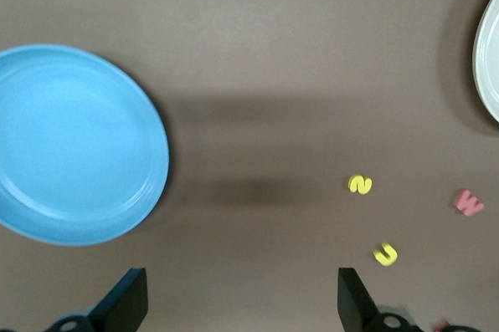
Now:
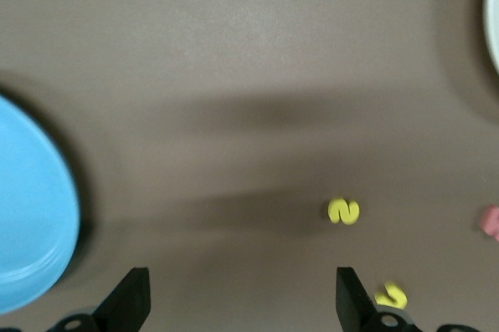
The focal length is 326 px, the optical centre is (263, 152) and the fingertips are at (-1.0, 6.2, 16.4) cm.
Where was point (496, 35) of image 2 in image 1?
[479, 68]
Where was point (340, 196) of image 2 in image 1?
[358, 173]
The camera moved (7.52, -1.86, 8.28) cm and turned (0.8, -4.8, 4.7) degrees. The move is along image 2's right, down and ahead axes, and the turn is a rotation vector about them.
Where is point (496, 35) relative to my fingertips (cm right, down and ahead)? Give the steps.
In image 1: (479, 68)
Lens distortion: small, but there's too little parallax to triangulate reliably
Depth ≈ 23.1 cm
Right of the camera ≈ 16.7 cm
Down from the camera ≈ -8.4 cm
From the fingertips = (right, down, depth) − fingertips = (16.7, -8.4, 23.1) − (-1.0, 6.2, 16.4) = (17.7, -14.6, 6.7) cm
Is that point where the fingertips would close? no
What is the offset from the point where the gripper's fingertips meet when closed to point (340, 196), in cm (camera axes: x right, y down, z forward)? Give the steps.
In image 1: (358, 173)
Lens distortion: small
Without the rotation = (358, 173) rotated by (-0.8, 4.8, -4.7) degrees = (390, 169)
Disparity in x = 390 − 340 = 50 px
Pixels from centre = 390 − 263 = 127 px
Depth = (focal length × move right − pixels from centre × move ahead) ÷ disparity = (326 × 7.52 − 127 × 8.28) ÷ 50 = (2451.52 − 1051.56) ÷ 50 = 1399.96 ÷ 50 = 28.0 cm
Right of the camera = (x − centre x) × depth ÷ focal length = (340 − 263) × 28.0 ÷ 326 = 6.6 cm
Down from the camera = (y − centre y) × depth ÷ focal length = (196 − 152) × 28.0 ÷ 326 = 3.8 cm
From the fingertips = (right, down, depth) − fingertips = (6.6, 3.8, 28.0) − (-1.0, 6.2, 16.4) = (7.6, -2.4, 11.6) cm
Is that point where the fingertips would close? no
